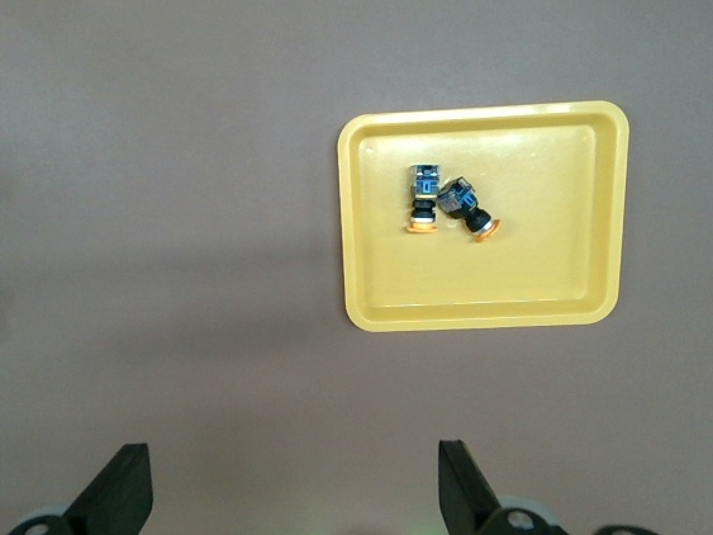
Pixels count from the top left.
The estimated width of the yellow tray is 33.7 cm.
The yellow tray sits 62.0 cm from the camera.
